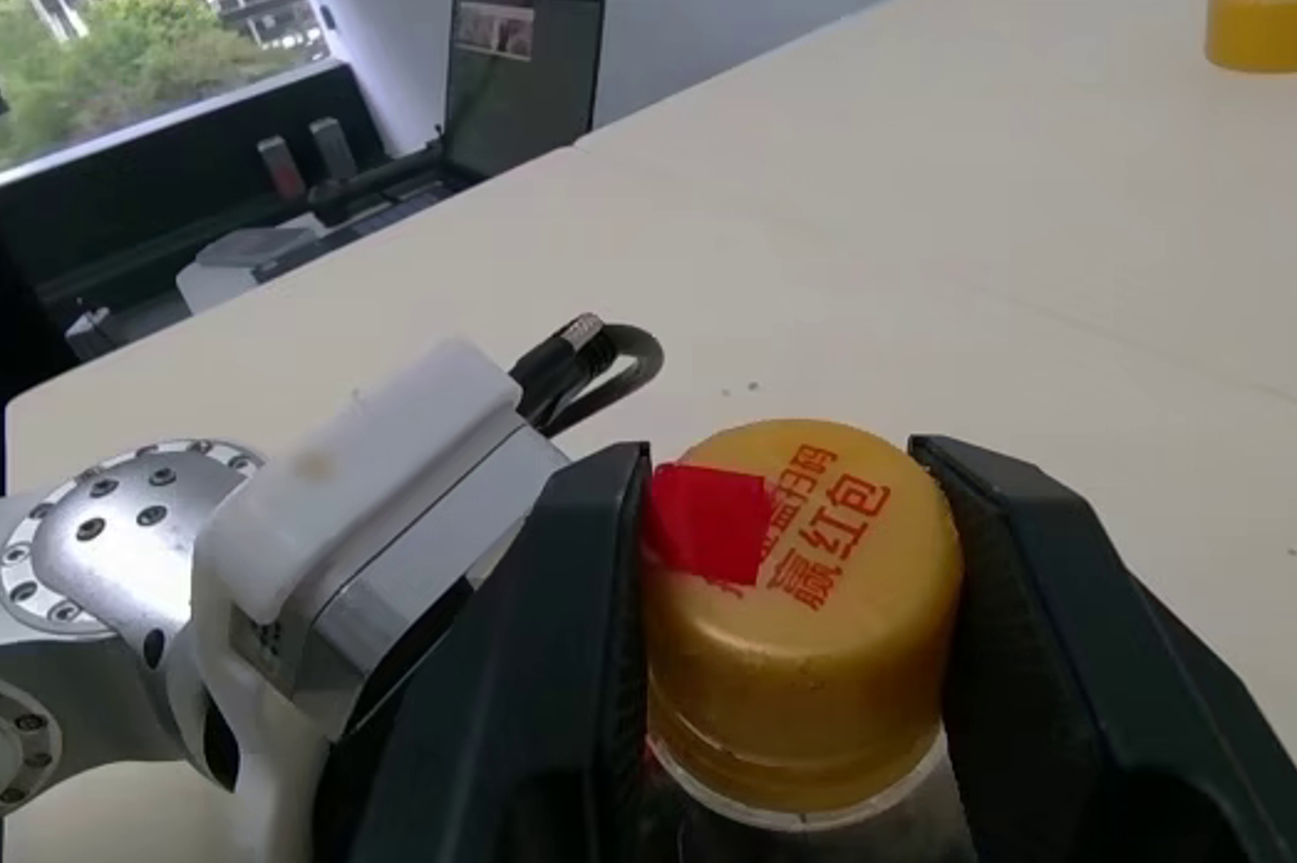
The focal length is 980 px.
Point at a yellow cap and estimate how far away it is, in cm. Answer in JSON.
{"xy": [794, 685], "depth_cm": 7.6}
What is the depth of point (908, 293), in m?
0.419
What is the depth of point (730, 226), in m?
0.515
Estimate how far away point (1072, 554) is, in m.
0.073
